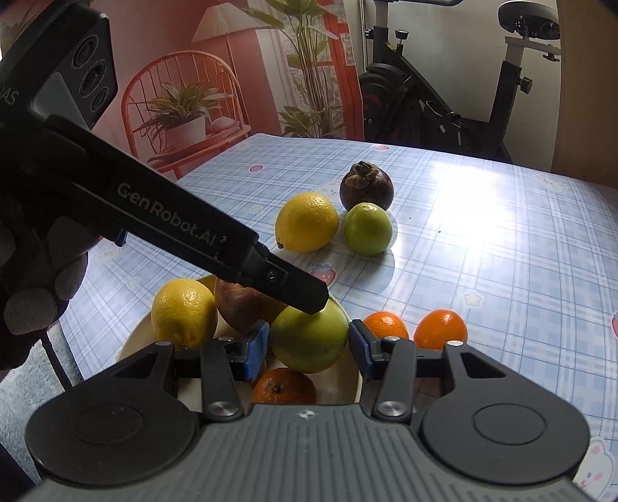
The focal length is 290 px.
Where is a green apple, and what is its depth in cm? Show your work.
Pixel: (367, 222)
Edges: (368, 202), (368, 255)
Apparent span = 255 - 202 = 53 px
Physical span ≈ 4.7 cm
Depth = focal length × physical span / apparent span = 290 × 4.7 / 53 = 25.7 cm
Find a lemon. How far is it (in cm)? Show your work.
Pixel: (308, 222)
Edges: (275, 222), (338, 222)
Apparent span = 338 - 275 = 63 px
Physical span ≈ 6.0 cm
Depth = focal length × physical span / apparent span = 290 × 6.0 / 63 = 27.6 cm
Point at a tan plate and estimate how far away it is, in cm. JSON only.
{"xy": [340, 384], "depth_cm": 16.9}
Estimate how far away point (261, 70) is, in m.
0.860
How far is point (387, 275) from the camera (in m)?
0.250
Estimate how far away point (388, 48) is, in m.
0.915
